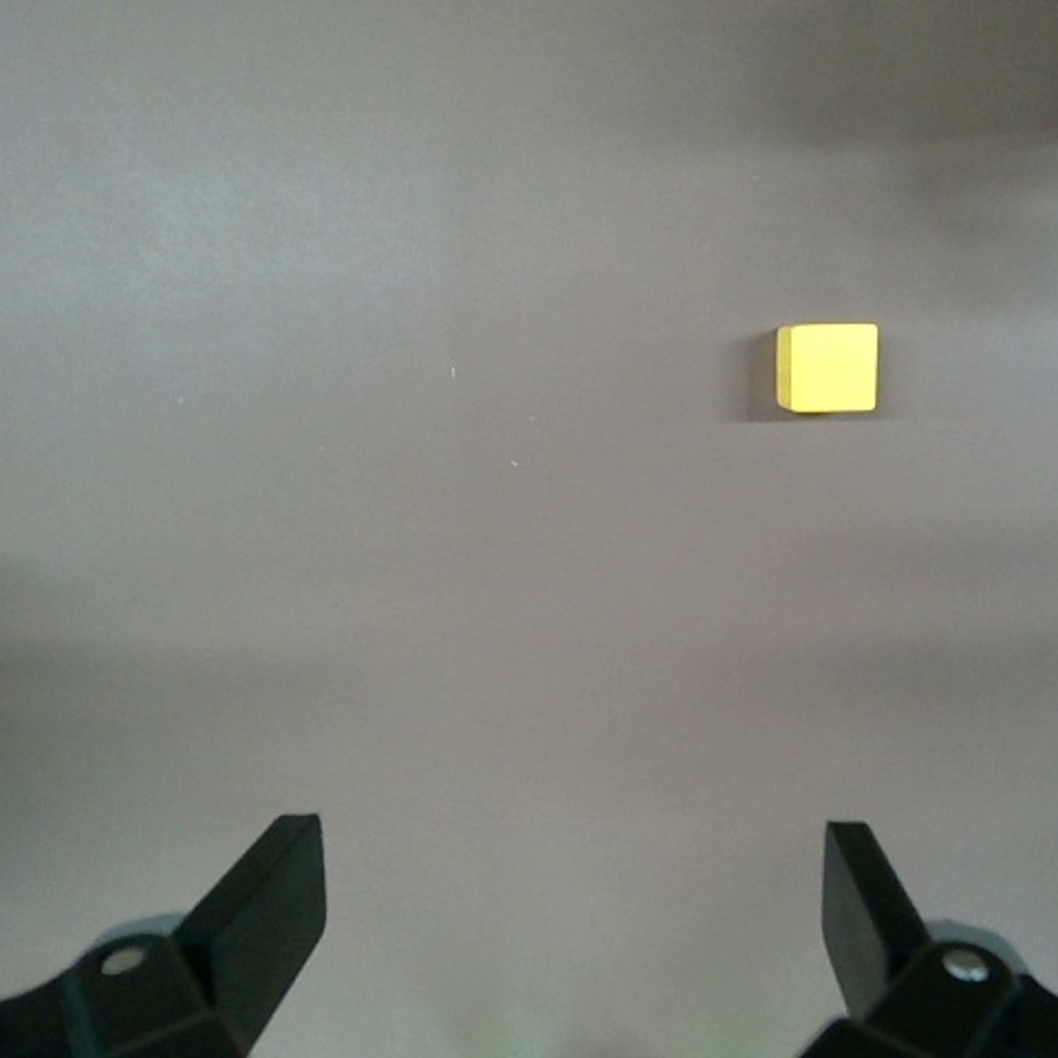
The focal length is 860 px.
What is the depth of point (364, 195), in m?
0.51
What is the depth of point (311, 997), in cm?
63.3
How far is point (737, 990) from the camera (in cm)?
63.4
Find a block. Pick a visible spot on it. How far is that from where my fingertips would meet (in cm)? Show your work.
Where the fingertips would meet: at (582, 843), depth ≈ 16.4 cm
Block: at (829, 366), depth ≈ 48.8 cm
Ahead = object depth - fingertip depth = 48.8 - 16.4 = 32.4 cm
Right of the fingertips ≈ 12.0 cm
Down from the fingertips ≈ -15.4 cm
Distance = √(ahead² + right² + down²) = √(32.4² + 12.0² + (-15.4)²) = 37.8 cm
